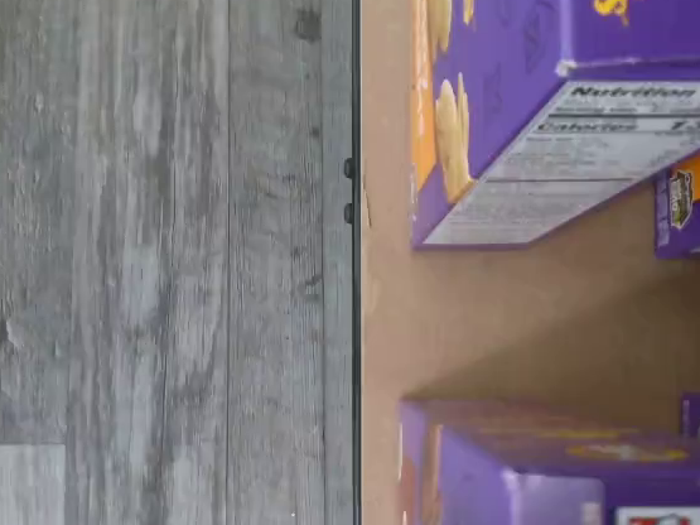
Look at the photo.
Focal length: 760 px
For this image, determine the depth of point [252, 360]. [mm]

374 millimetres or so.

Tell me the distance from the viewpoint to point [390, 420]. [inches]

12.0 inches or so.

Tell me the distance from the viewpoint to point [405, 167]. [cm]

About 32.0 centimetres from the camera.

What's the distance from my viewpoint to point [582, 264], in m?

Around 0.312 metres.

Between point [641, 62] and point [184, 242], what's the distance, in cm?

Estimated: 29.3 centimetres.

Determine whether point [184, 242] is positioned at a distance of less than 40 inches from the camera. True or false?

True

